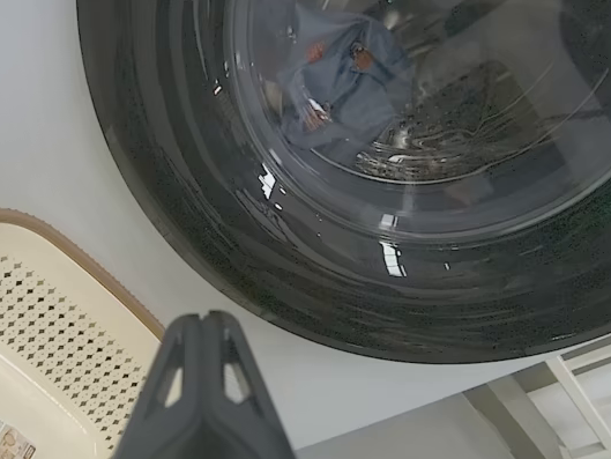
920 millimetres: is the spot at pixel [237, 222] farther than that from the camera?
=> No.
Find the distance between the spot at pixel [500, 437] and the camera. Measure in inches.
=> 58.5 inches.
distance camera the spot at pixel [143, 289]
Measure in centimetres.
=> 51.2 centimetres.
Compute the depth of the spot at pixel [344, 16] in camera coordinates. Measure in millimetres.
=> 462 millimetres.
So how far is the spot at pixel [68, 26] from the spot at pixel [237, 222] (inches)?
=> 7.3 inches.
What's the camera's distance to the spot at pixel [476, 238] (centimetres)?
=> 44.3 centimetres.
